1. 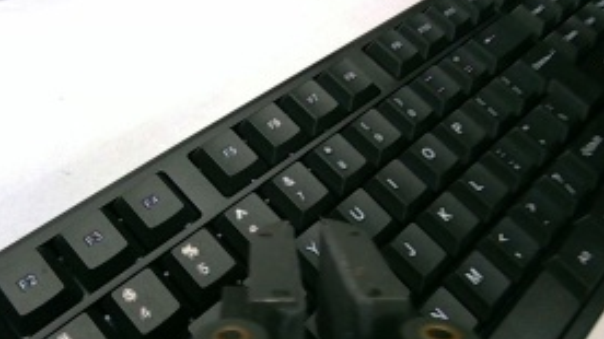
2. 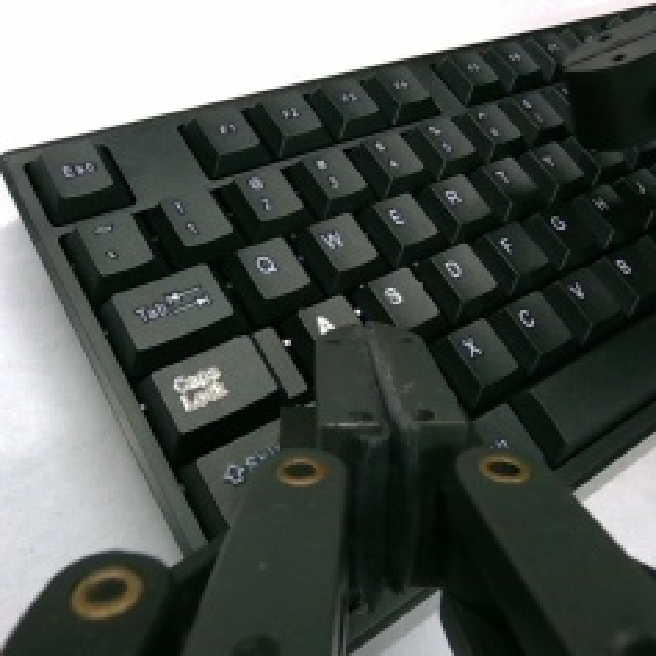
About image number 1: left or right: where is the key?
left

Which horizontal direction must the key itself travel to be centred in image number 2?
right

